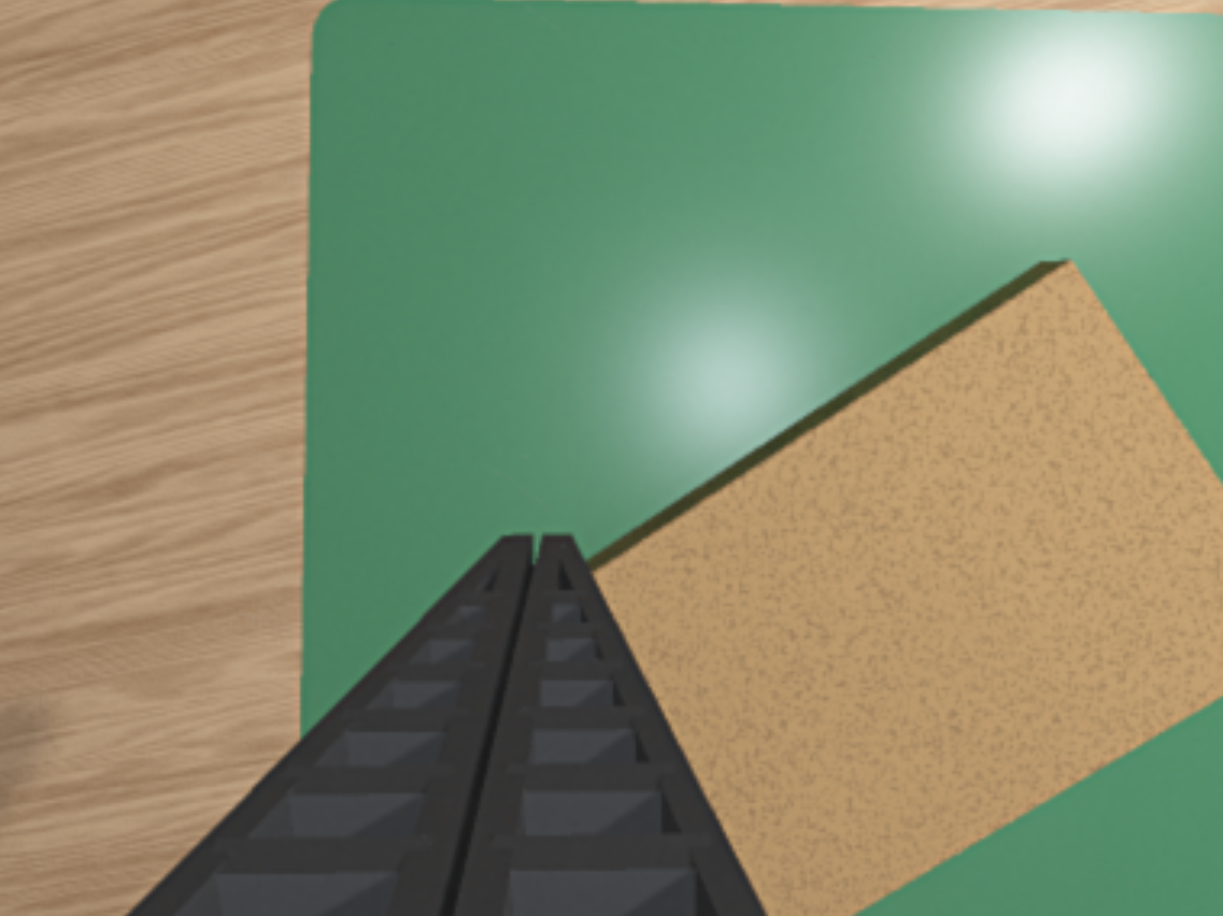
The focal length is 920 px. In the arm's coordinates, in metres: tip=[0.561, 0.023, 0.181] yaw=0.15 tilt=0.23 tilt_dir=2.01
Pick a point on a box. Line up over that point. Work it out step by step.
Box: at (943, 601)
Where the gripper would land: (632, 387)
Offset right in the image ≈ 0.105 m
Offset up in the image ≈ -0.069 m
Image right, in the arm's axes = (cos(yaw), sin(yaw)) = (cos(0.15), sin(0.15)) = (0.989, 0.149)
Image up, in the arm's axes = (-sin(yaw), cos(yaw)) = (-0.149, 0.989)
Move = offset right · image right + offset up · image up = 0.105 · (0.989, 0.149) + (-0.069) · (-0.149, 0.989) = (0.114, -0.053) m
Target = tip + move = (0.561, 0.023) + (0.114, -0.053) = (0.675, -0.030) m
Distance to move = √(0.114² + (-0.053)²) = 0.126 m
Already lined up (within 0.02 m)? 0.126 ≥ 0.02, so no
